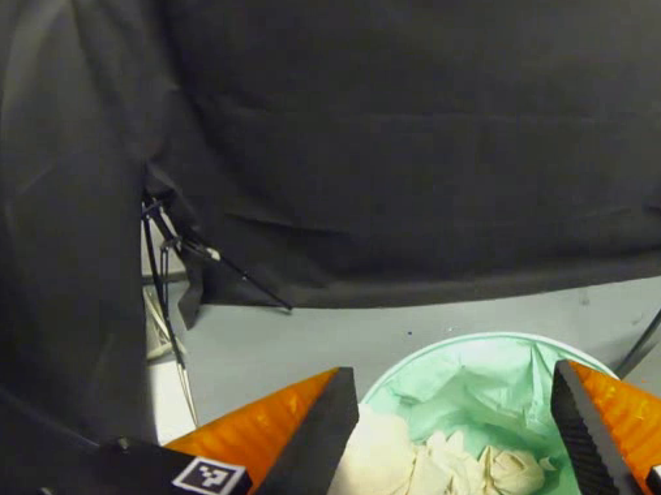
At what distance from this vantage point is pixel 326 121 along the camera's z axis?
0.728m

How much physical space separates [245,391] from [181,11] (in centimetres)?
92.0

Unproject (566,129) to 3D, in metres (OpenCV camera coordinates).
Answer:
(0.441, -0.251, 0.666)

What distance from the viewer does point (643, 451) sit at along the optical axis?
0.071 metres

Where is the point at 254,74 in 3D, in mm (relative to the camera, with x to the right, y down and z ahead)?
(-149, -329, 668)

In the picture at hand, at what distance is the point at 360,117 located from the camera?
71.3 centimetres

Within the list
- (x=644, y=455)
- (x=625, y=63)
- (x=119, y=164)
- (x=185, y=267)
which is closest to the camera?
(x=644, y=455)

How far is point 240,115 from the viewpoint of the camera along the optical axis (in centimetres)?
73.4

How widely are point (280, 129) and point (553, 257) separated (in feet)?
2.465

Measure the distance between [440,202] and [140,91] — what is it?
664 millimetres

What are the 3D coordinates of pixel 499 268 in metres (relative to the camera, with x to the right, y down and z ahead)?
(0.431, 0.071, 1.011)

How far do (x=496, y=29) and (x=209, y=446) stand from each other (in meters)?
0.705

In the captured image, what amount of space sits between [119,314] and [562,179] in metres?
0.990

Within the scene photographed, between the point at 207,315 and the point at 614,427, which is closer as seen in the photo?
the point at 614,427

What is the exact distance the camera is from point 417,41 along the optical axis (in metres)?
0.588

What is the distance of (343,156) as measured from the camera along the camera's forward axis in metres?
0.785

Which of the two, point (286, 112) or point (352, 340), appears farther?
point (352, 340)

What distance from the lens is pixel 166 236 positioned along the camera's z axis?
91.4 cm

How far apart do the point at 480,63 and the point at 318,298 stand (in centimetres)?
77.9

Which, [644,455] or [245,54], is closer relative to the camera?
[644,455]

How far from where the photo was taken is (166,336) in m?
0.995

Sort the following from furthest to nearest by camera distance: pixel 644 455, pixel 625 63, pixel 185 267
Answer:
1. pixel 185 267
2. pixel 625 63
3. pixel 644 455

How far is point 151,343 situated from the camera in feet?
3.178
